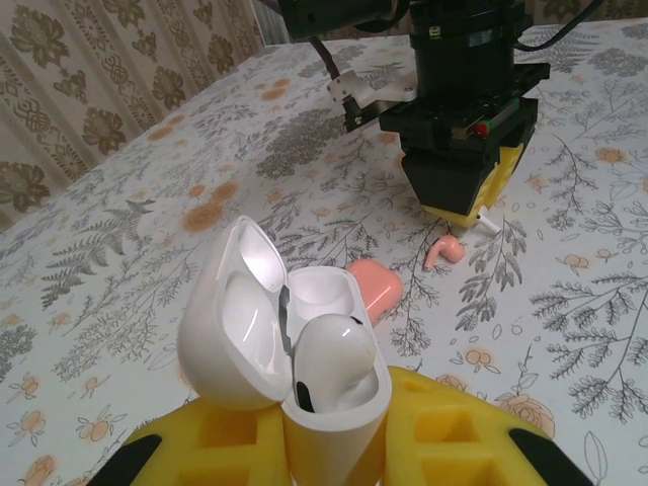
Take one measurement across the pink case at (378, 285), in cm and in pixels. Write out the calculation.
Real span ≈ 3.9 cm
Endpoints: (366, 259), (390, 309)
Span in the image = √((390 - 366)² + (309 - 259)²) = 55 px
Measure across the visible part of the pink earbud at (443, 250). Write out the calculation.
Real span ≈ 2.5 cm
Endpoints: (427, 254), (462, 246)
Span in the image = √((462 - 427)² + (254 - 246)²) = 36 px
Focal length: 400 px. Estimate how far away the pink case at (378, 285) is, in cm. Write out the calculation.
Distance = focal length × real span / span in the image = 400 × 3.9 / 55 = 28.4 cm
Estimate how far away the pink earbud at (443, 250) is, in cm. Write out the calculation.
Distance = focal length × real span / span in the image = 400 × 2.5 / 36 = 27.8 cm
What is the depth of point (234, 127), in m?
0.546
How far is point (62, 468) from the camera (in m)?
0.240
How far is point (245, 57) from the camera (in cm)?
80.9
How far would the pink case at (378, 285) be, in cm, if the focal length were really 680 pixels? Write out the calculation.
Distance = focal length × real span / span in the image = 680 × 3.9 / 55 = 48.2 cm
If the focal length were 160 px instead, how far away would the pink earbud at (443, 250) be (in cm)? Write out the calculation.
Distance = focal length × real span / span in the image = 160 × 2.5 / 36 = 11.1 cm
